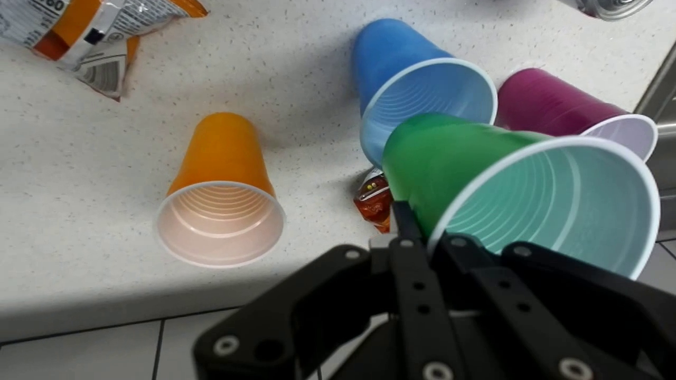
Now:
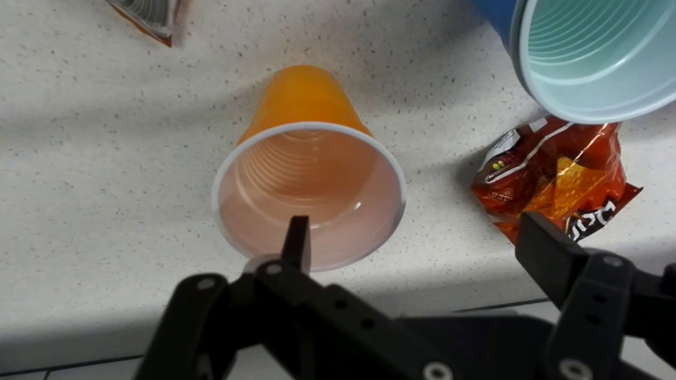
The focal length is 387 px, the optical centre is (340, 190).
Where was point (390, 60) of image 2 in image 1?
[291, 111]
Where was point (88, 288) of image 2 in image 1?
[41, 275]
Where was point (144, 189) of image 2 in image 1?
[94, 197]
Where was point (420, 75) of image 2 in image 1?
[313, 121]
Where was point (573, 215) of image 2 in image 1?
hidden
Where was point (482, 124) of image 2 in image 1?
[362, 154]
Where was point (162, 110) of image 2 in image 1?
[111, 140]
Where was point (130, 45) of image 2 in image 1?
[84, 94]
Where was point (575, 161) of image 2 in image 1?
hidden
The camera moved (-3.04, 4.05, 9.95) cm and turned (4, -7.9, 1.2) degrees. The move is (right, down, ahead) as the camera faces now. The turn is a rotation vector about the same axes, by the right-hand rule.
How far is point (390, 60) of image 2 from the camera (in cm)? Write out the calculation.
Match in image 1: (291, 111)
Lens distortion: small
Corrected for the turn = (291, 111) rotated by (-4, 7.9, -1.2) degrees = (344, 140)
Disparity in y = 140 - 60 = 80 px
Pixels from centre = 140 - 190 = -50 px
Depth = (focal length × move down - pixels from centre × move ahead) / disparity = (387 × 4.05 - (-50) × 9.95) / 80 = (1567.35 - (-497.5)) / 80 = 2064.85 / 80 = 25.8 cm
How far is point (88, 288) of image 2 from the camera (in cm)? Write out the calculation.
Match in image 1: (41, 275)
Lens distortion: small
Corrected for the turn = (41, 275) rotated by (-4, 7.9, -1.2) degrees = (116, 300)
Disparity in x = 116 - 88 = 28 px
Pixels from centre = 116 - 340 = -224 px
Depth = (focal length × move right - pixels from centre × move ahead) / disparity = (387 × (-3.04) - (-224) × 9.95) / 28 = (-1176.48 - (-2228.8)) / 28 = 1052.32 / 28 = 37.6 cm
